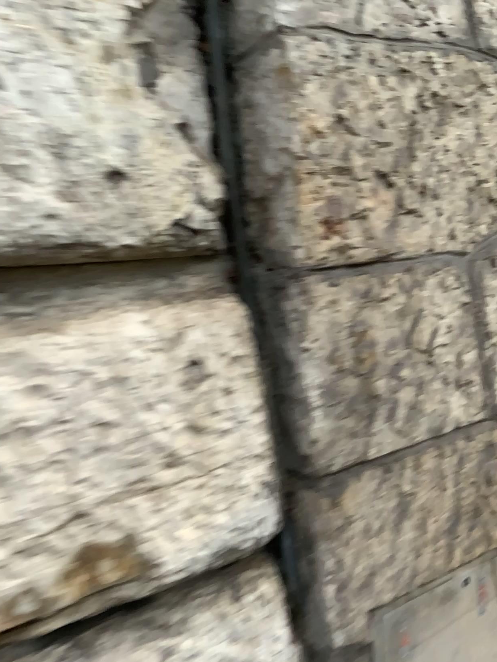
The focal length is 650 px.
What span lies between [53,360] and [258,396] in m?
0.30

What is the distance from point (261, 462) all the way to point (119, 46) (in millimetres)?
605

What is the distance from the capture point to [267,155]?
0.89m

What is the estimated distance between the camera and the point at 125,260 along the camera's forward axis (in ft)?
2.95

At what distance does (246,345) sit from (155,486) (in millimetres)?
230

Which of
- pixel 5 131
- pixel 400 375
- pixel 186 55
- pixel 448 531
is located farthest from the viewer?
pixel 448 531

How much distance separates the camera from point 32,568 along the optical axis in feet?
2.51

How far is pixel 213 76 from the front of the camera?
37.8 inches

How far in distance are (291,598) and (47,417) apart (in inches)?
20.2

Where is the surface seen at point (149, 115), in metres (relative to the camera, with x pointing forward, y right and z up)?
(0.87, -0.13, 0.29)

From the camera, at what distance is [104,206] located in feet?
2.68

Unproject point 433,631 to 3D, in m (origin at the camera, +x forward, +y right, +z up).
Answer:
(1.11, 0.32, -0.51)

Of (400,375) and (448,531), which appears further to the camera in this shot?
(448,531)

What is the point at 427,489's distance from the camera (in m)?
1.08

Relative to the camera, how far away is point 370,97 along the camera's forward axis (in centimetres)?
94

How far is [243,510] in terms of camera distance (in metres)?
0.92

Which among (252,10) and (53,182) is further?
(252,10)

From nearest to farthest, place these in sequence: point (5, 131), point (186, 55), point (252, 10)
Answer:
point (5, 131) < point (252, 10) < point (186, 55)

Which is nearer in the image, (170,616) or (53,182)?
(53,182)

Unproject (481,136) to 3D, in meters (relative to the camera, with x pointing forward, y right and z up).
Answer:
(1.08, 0.39, 0.32)

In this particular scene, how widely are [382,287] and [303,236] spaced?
162 millimetres

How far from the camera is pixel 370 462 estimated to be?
100 centimetres

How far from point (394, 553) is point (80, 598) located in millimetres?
505
